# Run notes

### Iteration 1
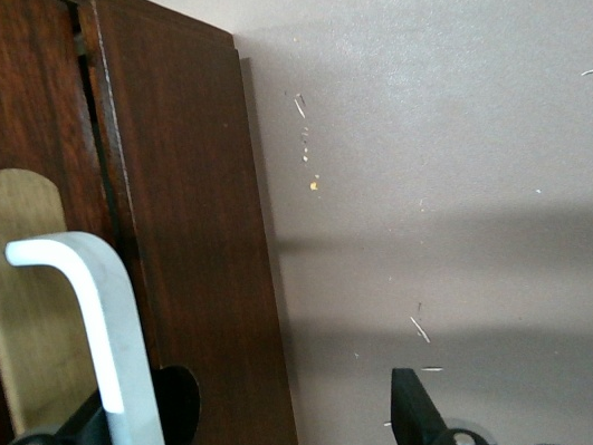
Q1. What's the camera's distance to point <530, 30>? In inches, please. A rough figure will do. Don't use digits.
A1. Eight inches.


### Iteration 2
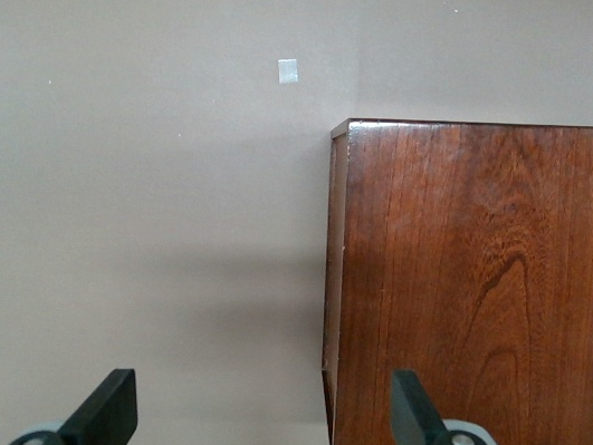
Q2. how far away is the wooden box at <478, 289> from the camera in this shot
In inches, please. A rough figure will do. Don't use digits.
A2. Fifteen inches.

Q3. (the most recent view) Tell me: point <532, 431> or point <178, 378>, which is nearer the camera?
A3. Point <532, 431>.

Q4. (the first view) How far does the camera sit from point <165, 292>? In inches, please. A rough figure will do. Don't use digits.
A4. Seven inches.

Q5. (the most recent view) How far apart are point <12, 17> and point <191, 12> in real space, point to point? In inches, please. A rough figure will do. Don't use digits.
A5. Nine inches.

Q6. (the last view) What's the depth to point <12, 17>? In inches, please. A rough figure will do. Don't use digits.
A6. Twenty-two inches.

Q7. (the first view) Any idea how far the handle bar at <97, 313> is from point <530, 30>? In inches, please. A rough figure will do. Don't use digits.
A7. Eight inches.

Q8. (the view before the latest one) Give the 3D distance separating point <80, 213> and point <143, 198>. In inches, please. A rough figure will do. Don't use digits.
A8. One inch.

